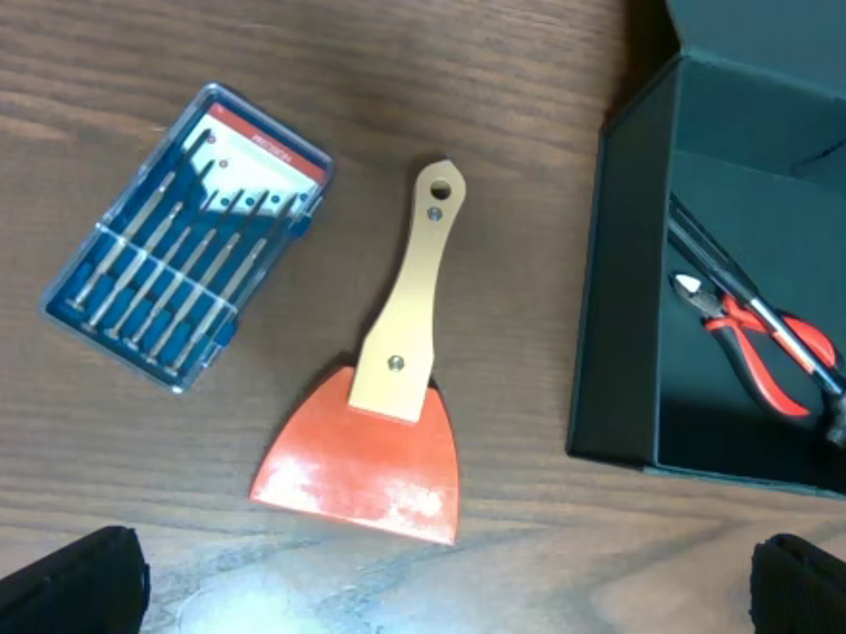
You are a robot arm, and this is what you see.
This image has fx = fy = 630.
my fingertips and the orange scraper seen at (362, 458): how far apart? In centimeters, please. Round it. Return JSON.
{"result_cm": 20}
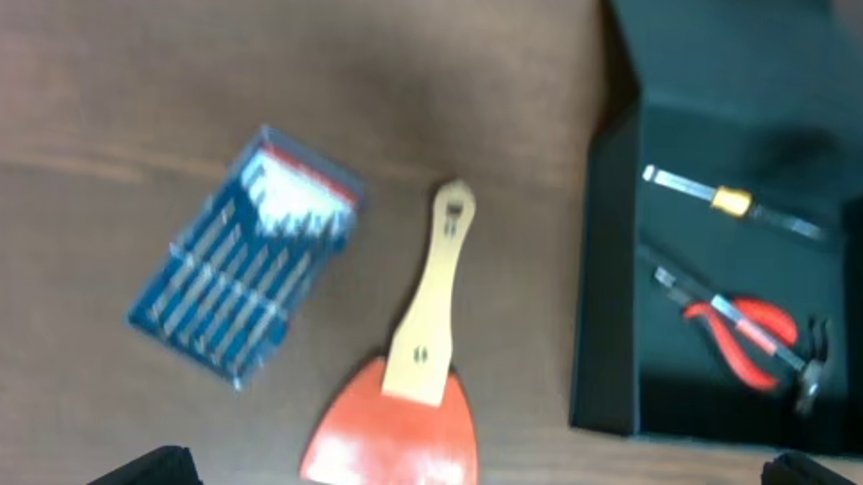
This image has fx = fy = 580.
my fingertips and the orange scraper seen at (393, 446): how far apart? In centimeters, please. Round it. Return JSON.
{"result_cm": 23}
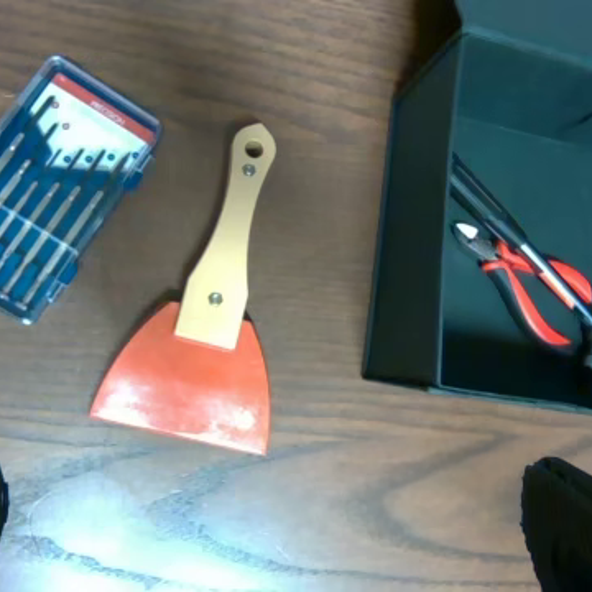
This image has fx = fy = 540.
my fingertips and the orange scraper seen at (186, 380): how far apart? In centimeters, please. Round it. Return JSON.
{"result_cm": 19}
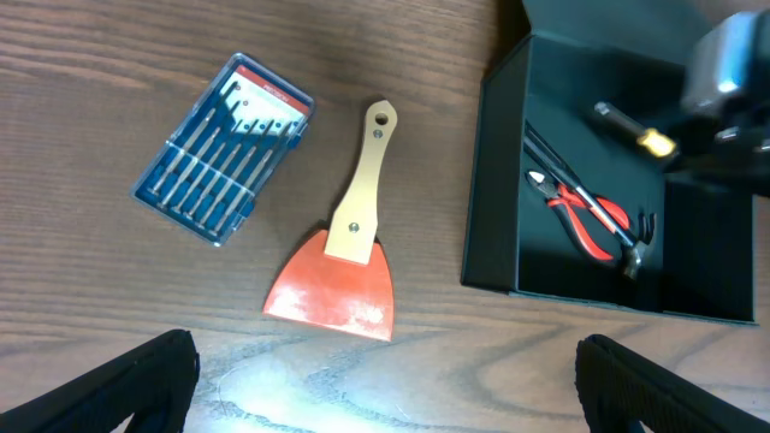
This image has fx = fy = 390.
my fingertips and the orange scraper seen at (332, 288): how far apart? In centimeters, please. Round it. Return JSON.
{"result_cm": 20}
